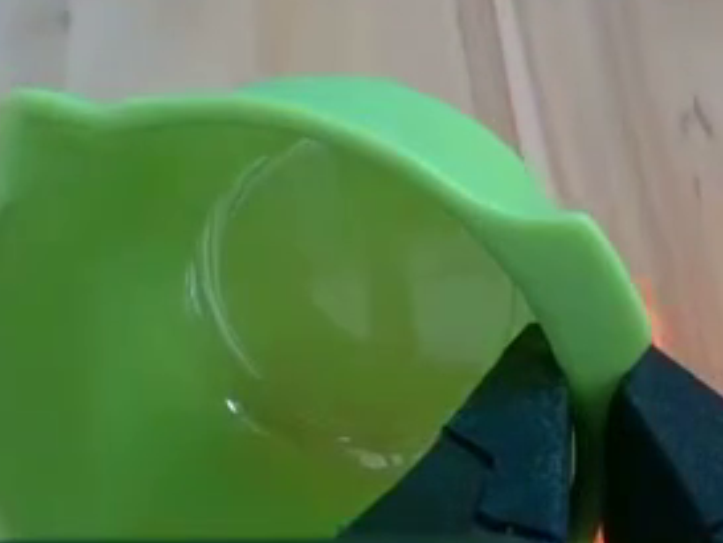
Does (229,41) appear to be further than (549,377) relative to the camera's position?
Yes

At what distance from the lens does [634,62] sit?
23.0 centimetres

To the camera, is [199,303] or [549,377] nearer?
[549,377]

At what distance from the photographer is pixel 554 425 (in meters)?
0.075

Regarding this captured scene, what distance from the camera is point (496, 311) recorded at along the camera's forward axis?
12.5cm

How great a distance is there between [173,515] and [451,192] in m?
0.072

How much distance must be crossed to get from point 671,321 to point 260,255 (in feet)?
0.386

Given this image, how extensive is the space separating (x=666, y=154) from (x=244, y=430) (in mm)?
137

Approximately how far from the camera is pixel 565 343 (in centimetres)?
8.8

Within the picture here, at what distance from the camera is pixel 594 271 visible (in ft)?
0.281

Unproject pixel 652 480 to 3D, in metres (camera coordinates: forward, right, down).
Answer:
(0.071, 0.025, 0.018)

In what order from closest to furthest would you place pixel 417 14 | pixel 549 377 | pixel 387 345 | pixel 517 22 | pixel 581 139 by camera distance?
pixel 549 377
pixel 387 345
pixel 581 139
pixel 517 22
pixel 417 14

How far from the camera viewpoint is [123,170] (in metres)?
0.114

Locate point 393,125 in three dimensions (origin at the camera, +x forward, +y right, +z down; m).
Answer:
(0.098, 0.004, -0.017)

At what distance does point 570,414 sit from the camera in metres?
0.083

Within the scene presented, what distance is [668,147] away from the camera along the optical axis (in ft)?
0.718

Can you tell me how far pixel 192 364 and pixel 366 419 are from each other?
1.12 inches

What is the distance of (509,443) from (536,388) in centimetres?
1.3

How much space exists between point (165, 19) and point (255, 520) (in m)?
0.246

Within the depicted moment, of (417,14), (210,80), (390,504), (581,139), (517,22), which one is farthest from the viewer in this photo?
(210,80)

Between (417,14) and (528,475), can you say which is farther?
(417,14)

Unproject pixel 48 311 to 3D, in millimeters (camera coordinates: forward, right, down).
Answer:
(122, -41, 5)

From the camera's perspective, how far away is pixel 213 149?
0.121 meters
